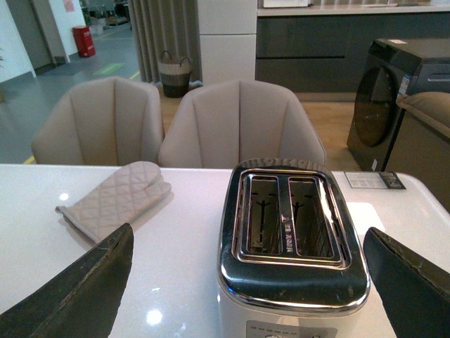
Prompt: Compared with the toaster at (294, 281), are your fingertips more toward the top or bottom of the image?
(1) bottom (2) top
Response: 2

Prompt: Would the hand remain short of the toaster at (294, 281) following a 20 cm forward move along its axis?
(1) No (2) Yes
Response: 1

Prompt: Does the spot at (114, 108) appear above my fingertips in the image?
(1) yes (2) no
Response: 1

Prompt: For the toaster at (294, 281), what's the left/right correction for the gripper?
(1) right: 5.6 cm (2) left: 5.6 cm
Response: 1

